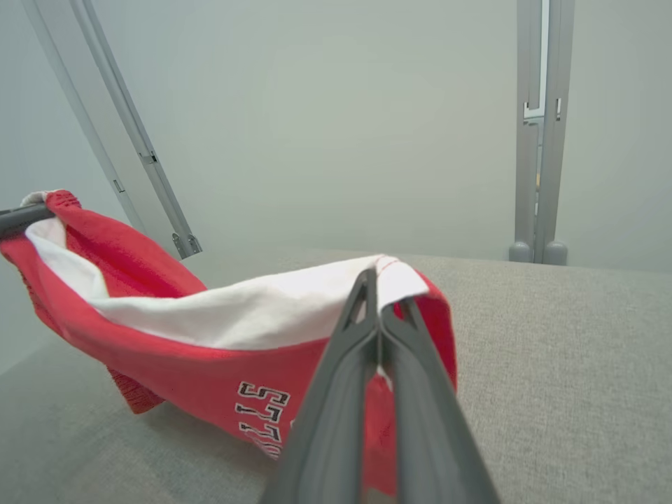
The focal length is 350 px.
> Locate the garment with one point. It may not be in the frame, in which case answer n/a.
(213, 351)
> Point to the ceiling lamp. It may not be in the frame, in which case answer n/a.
n/a
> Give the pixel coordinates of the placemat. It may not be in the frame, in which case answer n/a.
n/a
